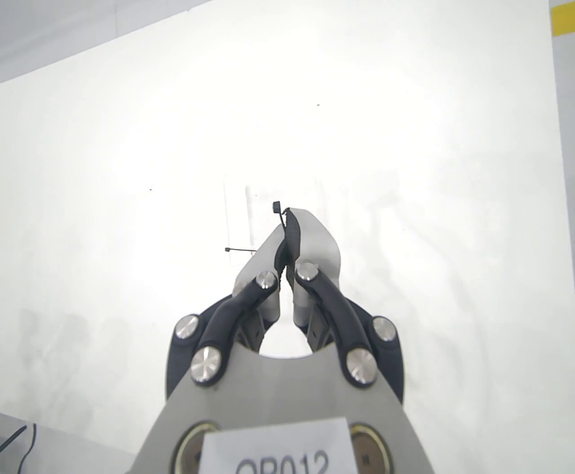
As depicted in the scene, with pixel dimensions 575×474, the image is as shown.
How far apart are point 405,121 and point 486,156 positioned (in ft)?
0.254

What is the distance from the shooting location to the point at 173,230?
0.264 metres

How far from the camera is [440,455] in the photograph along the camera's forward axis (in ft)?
0.592

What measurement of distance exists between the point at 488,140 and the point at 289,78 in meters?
0.207

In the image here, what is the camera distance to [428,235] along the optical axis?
0.618ft

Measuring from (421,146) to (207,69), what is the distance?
0.870 feet

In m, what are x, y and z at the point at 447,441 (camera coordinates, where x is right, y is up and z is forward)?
(0.133, -0.198, 0.180)

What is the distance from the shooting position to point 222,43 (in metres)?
0.242

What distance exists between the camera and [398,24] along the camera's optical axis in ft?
0.655

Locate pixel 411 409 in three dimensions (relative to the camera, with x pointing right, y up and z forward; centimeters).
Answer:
(10.4, -17.5, 18.7)

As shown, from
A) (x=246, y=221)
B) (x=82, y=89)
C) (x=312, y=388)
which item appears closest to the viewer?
(x=312, y=388)

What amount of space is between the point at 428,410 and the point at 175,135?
1.338 feet

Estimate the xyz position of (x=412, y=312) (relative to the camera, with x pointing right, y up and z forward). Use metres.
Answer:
(0.107, -0.086, 0.190)

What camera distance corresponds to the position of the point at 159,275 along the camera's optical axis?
0.883 ft

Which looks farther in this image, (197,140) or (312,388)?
(197,140)

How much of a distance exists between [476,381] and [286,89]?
13.41 inches

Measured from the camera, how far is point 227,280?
24.4 centimetres

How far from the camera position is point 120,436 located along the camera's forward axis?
0.281m

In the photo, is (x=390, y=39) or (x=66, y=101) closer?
(x=390, y=39)

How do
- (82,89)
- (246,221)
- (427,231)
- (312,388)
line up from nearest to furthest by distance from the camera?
(312,388), (427,231), (246,221), (82,89)

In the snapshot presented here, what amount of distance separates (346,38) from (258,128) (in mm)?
131

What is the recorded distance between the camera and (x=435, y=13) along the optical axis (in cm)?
19.2
